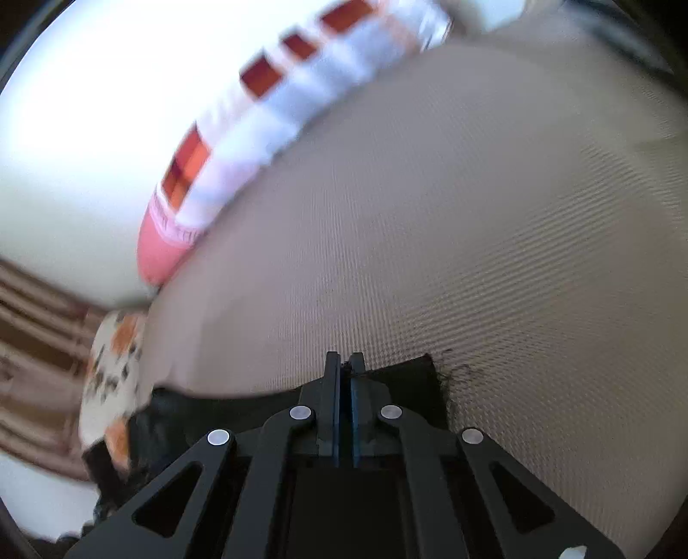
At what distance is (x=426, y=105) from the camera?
0.199 meters

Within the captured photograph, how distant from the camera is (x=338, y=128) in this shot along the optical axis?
0.935ft

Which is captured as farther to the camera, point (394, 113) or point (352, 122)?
point (352, 122)

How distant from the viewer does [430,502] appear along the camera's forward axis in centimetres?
4.4

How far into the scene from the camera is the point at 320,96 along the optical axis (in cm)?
27.6

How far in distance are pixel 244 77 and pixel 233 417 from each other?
42.6 cm

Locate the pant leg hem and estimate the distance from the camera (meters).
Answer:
(412, 375), 0.133 meters

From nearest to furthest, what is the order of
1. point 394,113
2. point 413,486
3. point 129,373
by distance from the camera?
point 413,486, point 394,113, point 129,373

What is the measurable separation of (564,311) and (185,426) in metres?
0.429

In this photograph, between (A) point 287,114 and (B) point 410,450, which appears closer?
(B) point 410,450

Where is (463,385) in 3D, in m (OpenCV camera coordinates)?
(0.062, 0.047, 0.118)

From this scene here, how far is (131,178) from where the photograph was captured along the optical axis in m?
0.427

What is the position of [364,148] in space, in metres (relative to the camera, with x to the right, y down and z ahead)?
(0.024, -0.143, 0.236)

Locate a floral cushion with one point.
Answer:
(112, 370)

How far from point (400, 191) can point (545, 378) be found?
0.521 ft

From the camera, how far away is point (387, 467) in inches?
2.53

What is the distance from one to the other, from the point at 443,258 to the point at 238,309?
0.774ft

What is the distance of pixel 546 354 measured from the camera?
0.310 ft

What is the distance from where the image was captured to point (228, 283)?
33.9 cm
